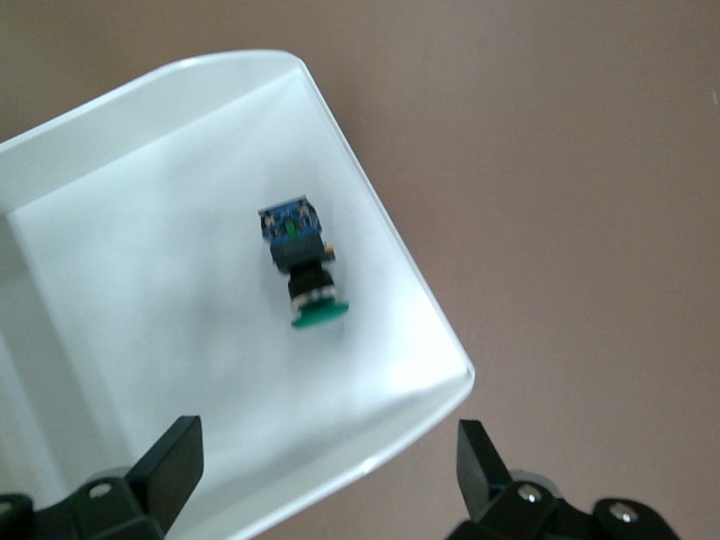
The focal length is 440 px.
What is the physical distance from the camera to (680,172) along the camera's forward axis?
361 mm

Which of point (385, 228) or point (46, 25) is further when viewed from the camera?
point (46, 25)

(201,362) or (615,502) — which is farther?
(201,362)

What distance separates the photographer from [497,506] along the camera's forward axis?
0.100 meters

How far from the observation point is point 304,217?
0.958 feet

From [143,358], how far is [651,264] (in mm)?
405

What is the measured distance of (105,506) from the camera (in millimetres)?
100

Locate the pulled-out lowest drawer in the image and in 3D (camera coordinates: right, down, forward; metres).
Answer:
(136,282), at (-0.167, 0.008, 0.320)

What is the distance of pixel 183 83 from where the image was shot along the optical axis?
0.285m

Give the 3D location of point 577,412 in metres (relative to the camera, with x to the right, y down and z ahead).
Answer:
(0.173, 0.113, 0.348)

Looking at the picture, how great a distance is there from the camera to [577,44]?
1.225 feet

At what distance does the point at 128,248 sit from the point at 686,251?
0.442 m

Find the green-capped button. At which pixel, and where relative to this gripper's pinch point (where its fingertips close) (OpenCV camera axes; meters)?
(302, 267), offset (-0.030, -0.063, 0.127)

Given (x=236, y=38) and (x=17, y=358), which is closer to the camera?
(x=17, y=358)

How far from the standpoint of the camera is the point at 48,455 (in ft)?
0.997

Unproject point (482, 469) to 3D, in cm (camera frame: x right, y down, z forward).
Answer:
(3.2, 5.4, 11.7)

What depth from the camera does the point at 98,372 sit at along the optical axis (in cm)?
31.3

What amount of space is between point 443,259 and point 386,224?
0.069 meters

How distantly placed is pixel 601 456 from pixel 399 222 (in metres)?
0.248
